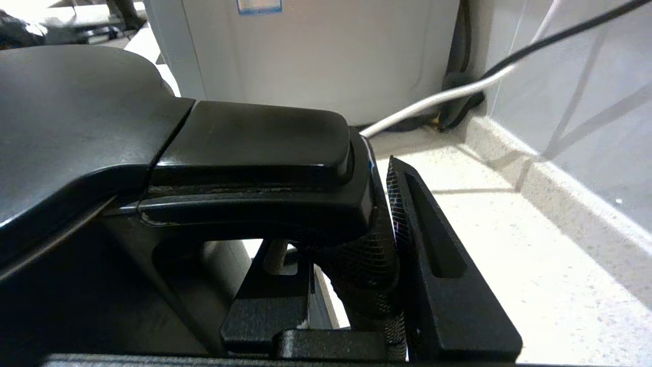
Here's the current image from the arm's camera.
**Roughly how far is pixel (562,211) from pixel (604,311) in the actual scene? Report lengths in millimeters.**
Roughly 101 millimeters

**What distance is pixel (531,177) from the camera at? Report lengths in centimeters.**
Roughly 36.4 centimeters

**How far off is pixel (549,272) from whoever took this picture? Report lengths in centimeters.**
Roughly 29.9 centimeters

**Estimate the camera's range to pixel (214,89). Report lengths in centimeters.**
Roughly 36.4 centimeters

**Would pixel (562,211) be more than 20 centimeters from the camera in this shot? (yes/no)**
Yes

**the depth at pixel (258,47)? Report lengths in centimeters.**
Roughly 34.9 centimeters

